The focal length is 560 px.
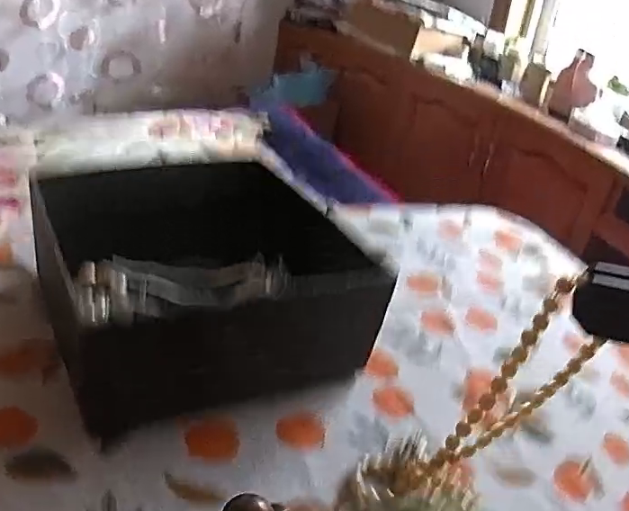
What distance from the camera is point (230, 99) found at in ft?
7.41

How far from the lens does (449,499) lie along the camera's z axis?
0.18 m

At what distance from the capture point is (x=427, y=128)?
5.621 feet

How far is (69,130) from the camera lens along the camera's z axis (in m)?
1.21

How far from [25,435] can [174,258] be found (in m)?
0.14

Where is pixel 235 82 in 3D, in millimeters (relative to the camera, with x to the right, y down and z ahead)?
(-304, -739, 2238)

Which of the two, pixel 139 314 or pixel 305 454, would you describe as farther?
pixel 305 454

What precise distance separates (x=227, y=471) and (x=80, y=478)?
5.4 centimetres

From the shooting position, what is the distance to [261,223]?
12.09 inches

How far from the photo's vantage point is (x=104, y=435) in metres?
0.19

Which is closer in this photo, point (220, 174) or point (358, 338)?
point (358, 338)

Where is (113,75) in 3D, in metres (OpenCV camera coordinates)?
(-0.729, -0.730, 1.966)

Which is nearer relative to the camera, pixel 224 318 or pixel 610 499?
pixel 224 318

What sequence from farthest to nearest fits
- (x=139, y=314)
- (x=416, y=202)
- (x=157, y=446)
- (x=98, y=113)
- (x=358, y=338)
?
(x=98, y=113)
(x=416, y=202)
(x=358, y=338)
(x=157, y=446)
(x=139, y=314)

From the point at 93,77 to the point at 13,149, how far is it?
0.97 meters

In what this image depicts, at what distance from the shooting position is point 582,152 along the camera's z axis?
4.225 ft

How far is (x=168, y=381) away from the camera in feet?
0.62

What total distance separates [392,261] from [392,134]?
155.4 centimetres

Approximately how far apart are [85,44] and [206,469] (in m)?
2.04

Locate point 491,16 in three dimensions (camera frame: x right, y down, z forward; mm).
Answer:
(685, -937, 1904)

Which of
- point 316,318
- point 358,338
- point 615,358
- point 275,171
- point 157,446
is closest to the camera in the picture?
point 157,446

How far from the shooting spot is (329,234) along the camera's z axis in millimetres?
260

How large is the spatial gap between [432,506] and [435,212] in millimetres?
309
